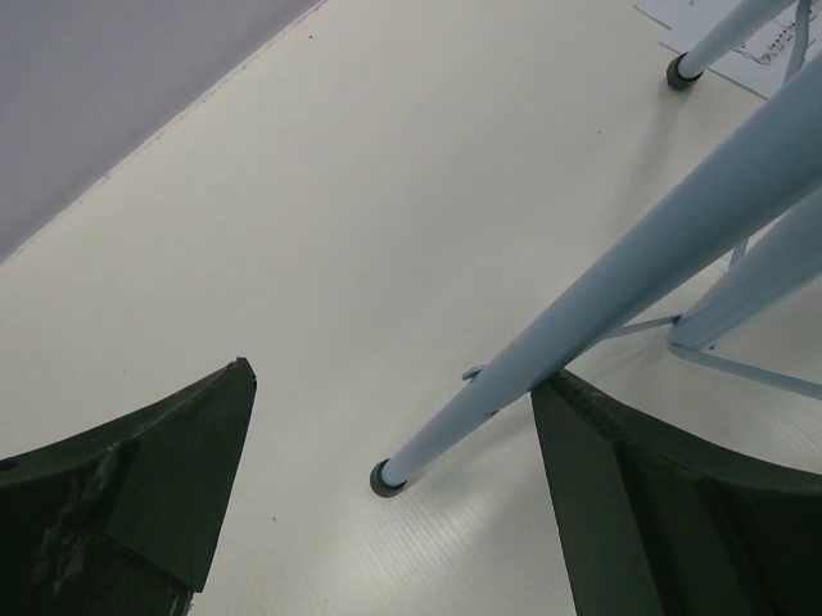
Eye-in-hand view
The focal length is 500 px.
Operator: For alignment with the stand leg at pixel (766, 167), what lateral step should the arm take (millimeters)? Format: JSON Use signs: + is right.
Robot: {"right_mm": 57}
